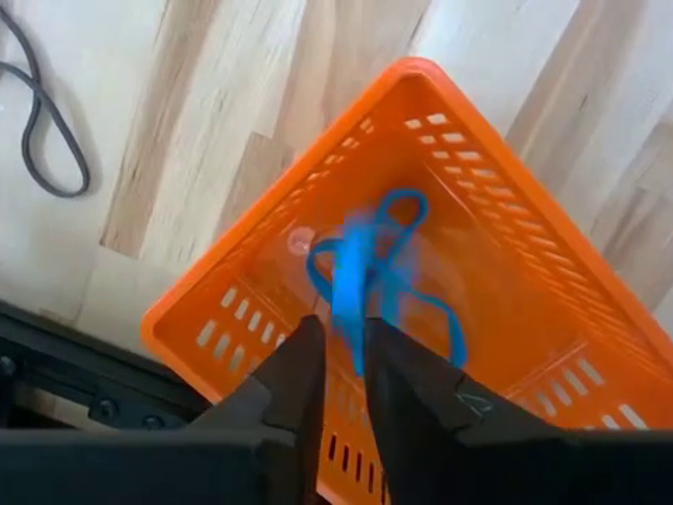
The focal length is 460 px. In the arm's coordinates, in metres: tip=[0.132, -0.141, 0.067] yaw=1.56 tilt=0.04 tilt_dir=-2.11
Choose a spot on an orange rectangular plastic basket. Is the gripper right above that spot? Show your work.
Orange rectangular plastic basket: pixel (269, 208)
Where the gripper would land: (334, 241)
Offset right in the picture ≈ -0.019 m
Offset up in the picture ≈ 0.027 m
Picture right, in the arm's axes = (cos(yaw), sin(yaw)) = (cos(1.56), sin(1.56)) = (0.011, 1.000)
Picture up, in the arm's axes = (-sin(yaw), cos(yaw)) = (-1.000, 0.011)
Move = offset right × picture right + offset up × picture up = -0.019 × (0.011, 1.000) + 0.027 × (-1.000, 0.011) = (-0.027, -0.019) m
Target = tip + move = (0.132, -0.141) + (-0.027, -0.019) = (0.105, -0.160) m
Length of the move = √((-0.027)² + (-0.019)²) = 0.033 m
Lined up (within 0.02 m)? 0.033 ≥ 0.02, so no
